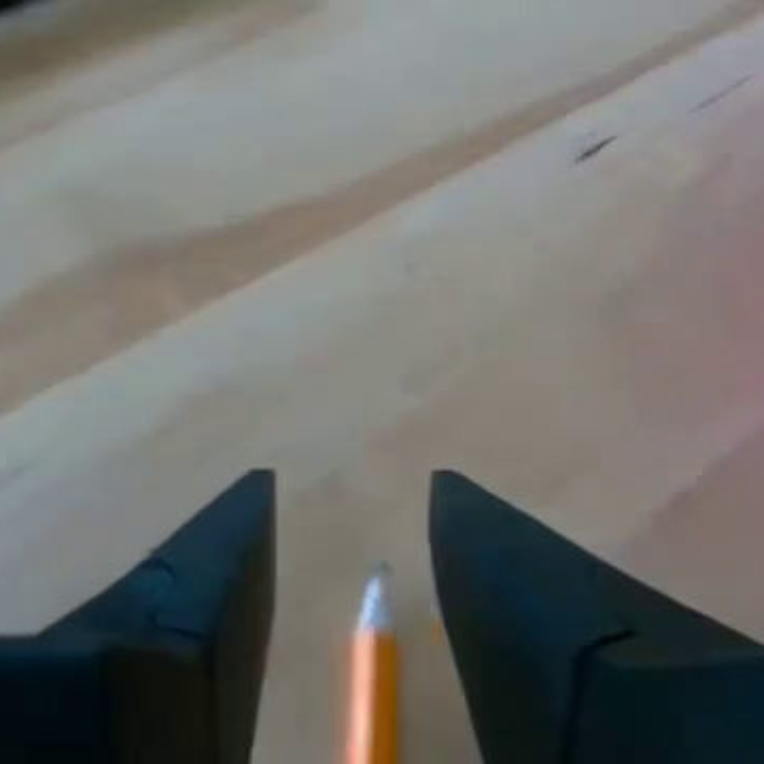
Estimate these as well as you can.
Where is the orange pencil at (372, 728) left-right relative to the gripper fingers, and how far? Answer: right 0.3 cm
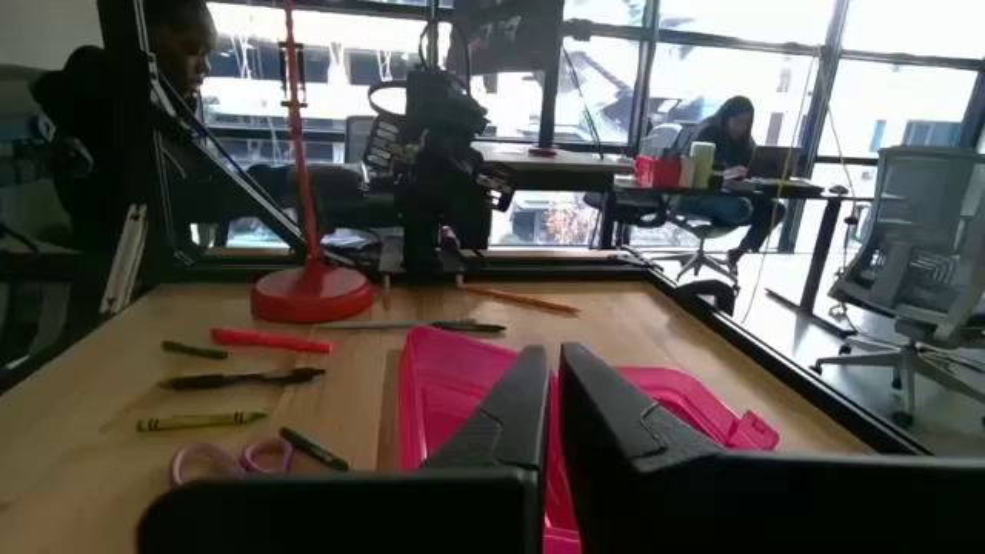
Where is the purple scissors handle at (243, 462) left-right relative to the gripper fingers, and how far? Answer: left 19.6 cm
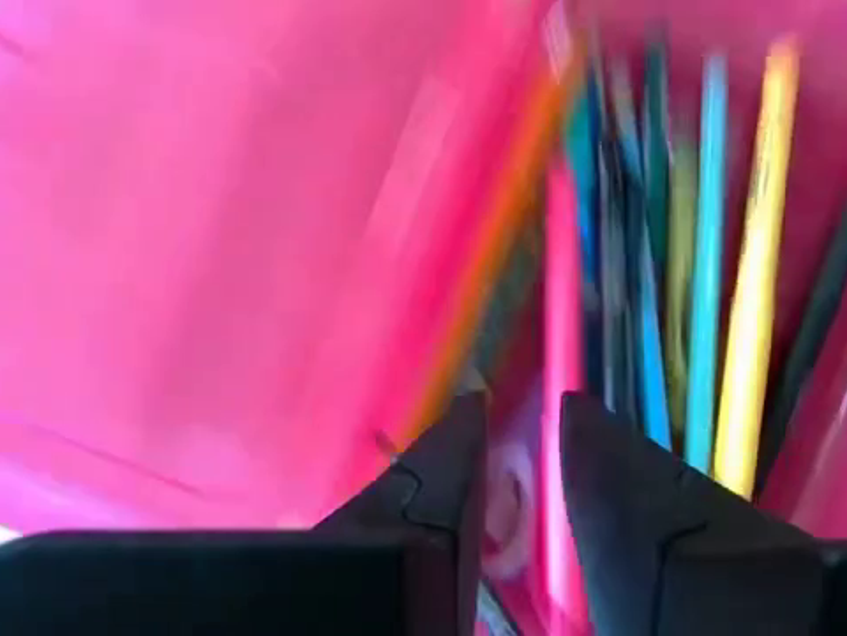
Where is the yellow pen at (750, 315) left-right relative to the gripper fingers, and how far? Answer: right 6.6 cm
